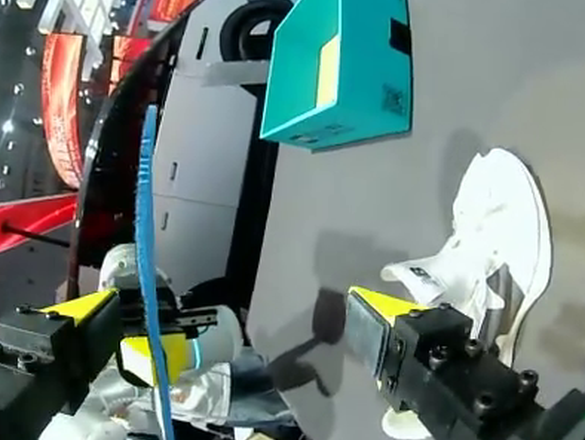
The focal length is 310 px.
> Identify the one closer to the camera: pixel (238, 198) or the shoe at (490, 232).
The shoe at (490, 232) is the nearer one.
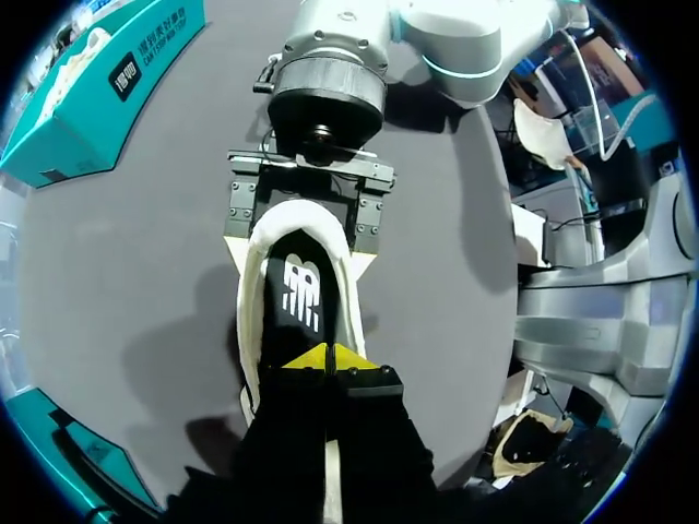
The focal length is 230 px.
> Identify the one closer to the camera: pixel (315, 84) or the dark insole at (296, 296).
Pixel (315, 84) is the nearer one.
